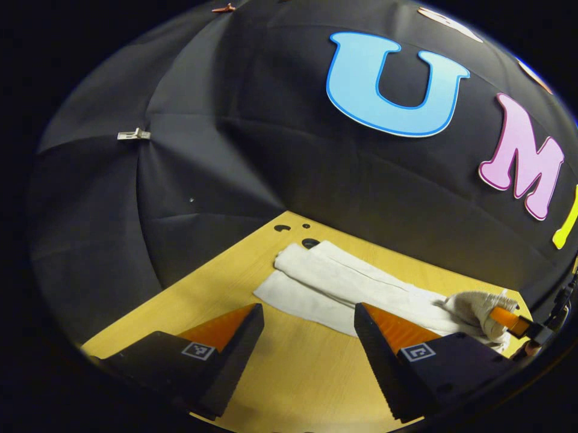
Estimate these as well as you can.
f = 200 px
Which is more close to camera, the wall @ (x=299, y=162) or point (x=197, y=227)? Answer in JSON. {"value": "wall @ (x=299, y=162)"}
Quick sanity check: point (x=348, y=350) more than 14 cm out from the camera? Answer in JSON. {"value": true}
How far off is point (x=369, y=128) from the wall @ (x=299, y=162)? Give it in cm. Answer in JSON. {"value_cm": 20.1}
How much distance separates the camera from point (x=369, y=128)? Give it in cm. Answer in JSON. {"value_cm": 34.4}
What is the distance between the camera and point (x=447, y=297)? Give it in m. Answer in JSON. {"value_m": 0.306}
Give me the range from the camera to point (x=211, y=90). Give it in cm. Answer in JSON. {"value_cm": 41.6}
